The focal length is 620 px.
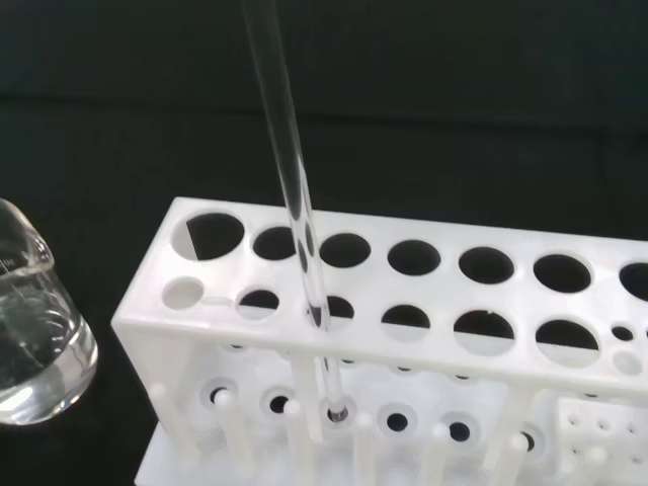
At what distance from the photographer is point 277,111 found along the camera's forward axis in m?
0.170

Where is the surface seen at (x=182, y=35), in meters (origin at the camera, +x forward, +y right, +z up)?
(0.552, -0.128, 0.185)

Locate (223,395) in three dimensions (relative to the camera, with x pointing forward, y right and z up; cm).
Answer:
(23.5, -3.9, -5.7)

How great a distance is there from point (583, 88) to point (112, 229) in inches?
13.89

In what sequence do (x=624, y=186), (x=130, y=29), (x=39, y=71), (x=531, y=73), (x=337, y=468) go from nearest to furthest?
(x=337, y=468), (x=624, y=186), (x=531, y=73), (x=39, y=71), (x=130, y=29)

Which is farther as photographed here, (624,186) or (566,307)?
(624,186)

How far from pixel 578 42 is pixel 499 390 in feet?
1.120

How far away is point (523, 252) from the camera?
0.247 m

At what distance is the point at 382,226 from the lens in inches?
10.28

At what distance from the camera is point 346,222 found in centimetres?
26.3

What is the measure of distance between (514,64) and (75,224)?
34.9cm

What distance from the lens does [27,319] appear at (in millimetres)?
275

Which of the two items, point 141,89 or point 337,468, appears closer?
point 337,468

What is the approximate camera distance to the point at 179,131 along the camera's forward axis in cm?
45.8

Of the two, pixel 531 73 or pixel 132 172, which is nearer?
pixel 132 172

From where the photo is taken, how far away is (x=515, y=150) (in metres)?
0.424

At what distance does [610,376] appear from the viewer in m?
0.210

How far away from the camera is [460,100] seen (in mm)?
466

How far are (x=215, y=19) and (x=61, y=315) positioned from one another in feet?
1.191

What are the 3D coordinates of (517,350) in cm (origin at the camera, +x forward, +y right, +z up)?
(21.7, 6.7, -3.7)

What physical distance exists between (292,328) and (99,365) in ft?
0.477

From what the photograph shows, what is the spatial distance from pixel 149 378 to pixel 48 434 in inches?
3.04

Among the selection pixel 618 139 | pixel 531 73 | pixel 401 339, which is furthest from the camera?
pixel 531 73
